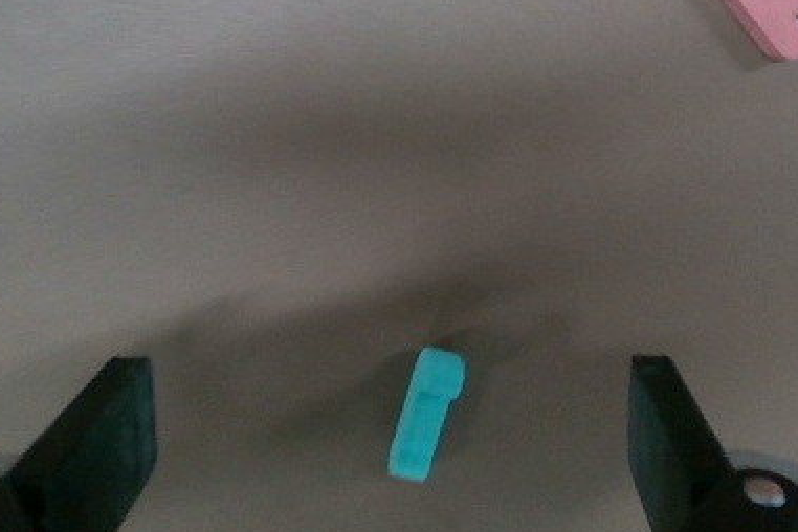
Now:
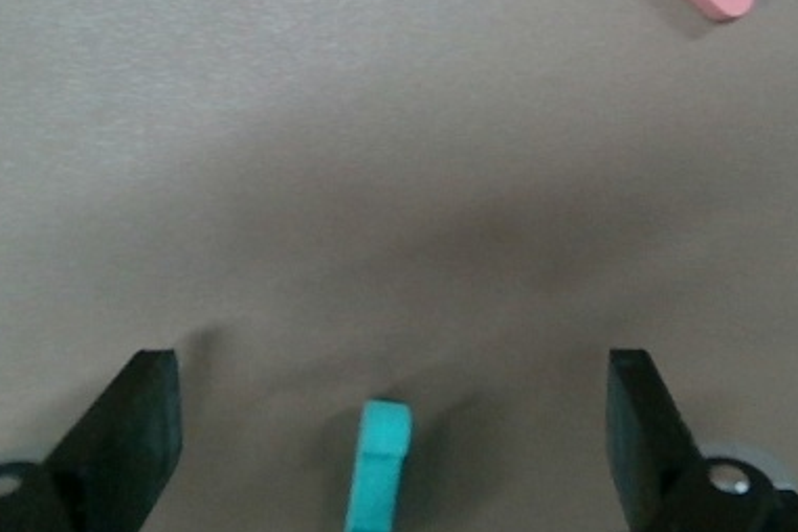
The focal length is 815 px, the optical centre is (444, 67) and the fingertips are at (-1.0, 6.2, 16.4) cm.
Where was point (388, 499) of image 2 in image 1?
[435, 430]
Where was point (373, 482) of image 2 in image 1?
[422, 416]
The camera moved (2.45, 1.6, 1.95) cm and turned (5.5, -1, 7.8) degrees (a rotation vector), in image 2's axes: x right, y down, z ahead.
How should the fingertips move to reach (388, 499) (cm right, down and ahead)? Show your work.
In image 1: (435, 430)
Lens distortion: small
Corrected for the turn = (435, 430) rotated by (-5.5, 1, -7.8) degrees = (506, 525)
Disparity in x = 506 - 388 = 118 px
Pixels from centre = 506 - 444 = 62 px
Depth = (focal length * move right - pixels from centre * move ahead) / disparity = (815 * 2.45 - 62 * 1.95) / 118 = (1996.75 - 120.9) / 118 = 1875.85 / 118 = 15.9 cm
Right of the camera = (x - centre x) * depth / focal length = (388 - 444) * 15.9 / 815 = -1.1 cm
Down from the camera = (y - centre y) * depth / focal length = (499 - 67) * 15.9 / 815 = 8.4 cm
Offset = (right, down, depth) - fingertips = (-1.1, 8.4, 15.9) - (-1.0, 6.2, 16.4) = (-0.1, 2.2, -0.5) cm
Between the fingers? no
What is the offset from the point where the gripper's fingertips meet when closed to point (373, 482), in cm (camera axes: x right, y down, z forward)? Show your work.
In image 1: (422, 416)
Lens distortion: small
Corrected for the turn = (422, 416) rotated by (-5.5, 1, -7.8) degrees = (491, 511)
Disparity in x = 491 - 373 = 118 px
Pixels from centre = 491 - 444 = 47 px
Depth = (focal length * move right - pixels from centre * move ahead) / disparity = (815 * 2.45 - 47 * 1.95) / 118 = (1996.75 - 91.65) / 118 = 1905.1 / 118 = 16.1 cm
Right of the camera = (x - centre x) * depth / focal length = (373 - 444) * 16.1 / 815 = -1.4 cm
Down from the camera = (y - centre y) * depth / focal length = (482 - 67) * 16.1 / 815 = 8.2 cm
Offset = (right, down, depth) - fingertips = (-1.4, 8.2, 16.1) - (-1.0, 6.2, 16.4) = (-0.4, 2.0, -0.3) cm
Between the fingers? no
